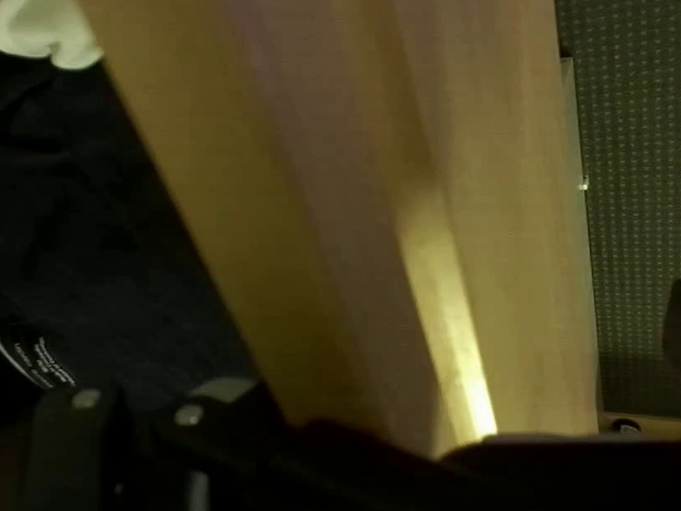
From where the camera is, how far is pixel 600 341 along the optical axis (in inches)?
64.00

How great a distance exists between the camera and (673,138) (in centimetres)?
124.2

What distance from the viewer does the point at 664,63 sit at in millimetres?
1163

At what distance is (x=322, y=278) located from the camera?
0.088m

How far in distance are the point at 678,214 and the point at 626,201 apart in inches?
4.62

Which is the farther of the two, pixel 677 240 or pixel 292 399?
pixel 677 240

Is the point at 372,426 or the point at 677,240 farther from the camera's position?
the point at 677,240

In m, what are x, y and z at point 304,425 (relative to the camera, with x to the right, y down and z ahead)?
(-0.006, 0.028, 0.101)

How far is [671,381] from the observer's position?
1610 mm

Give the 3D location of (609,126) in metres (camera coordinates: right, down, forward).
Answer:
(0.587, -0.282, 1.281)

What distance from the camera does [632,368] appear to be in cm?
163.4

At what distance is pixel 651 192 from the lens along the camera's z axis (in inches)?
52.23

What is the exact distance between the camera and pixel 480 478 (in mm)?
77

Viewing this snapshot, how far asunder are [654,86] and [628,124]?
0.308 ft

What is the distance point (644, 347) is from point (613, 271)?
0.857 feet

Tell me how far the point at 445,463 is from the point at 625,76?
1324 millimetres

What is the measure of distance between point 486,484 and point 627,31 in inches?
51.30

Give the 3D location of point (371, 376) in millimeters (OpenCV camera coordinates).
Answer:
(5, 19, 95)

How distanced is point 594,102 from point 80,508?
1.364m

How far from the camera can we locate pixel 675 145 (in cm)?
124.8
